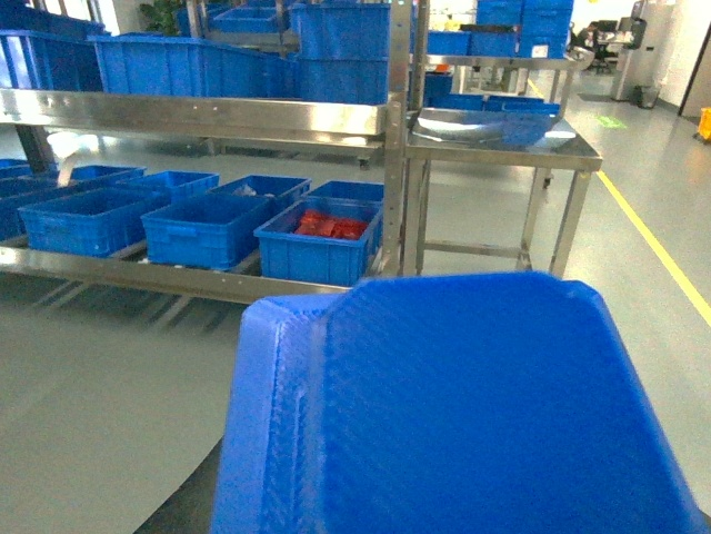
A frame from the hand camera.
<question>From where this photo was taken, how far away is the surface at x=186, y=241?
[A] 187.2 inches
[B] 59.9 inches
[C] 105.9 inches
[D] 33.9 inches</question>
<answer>[B]</answer>
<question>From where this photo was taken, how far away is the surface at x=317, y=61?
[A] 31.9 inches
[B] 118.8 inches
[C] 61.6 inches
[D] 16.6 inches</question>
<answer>[C]</answer>
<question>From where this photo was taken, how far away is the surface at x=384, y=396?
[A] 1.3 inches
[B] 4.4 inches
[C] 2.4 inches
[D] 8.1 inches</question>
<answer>[C]</answer>
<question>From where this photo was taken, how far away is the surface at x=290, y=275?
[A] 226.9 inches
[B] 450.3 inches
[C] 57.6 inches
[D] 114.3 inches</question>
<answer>[C]</answer>
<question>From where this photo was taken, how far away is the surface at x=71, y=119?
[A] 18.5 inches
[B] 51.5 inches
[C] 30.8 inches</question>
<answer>[B]</answer>
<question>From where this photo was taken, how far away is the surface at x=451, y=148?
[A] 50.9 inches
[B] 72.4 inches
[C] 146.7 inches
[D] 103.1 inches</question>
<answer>[A]</answer>
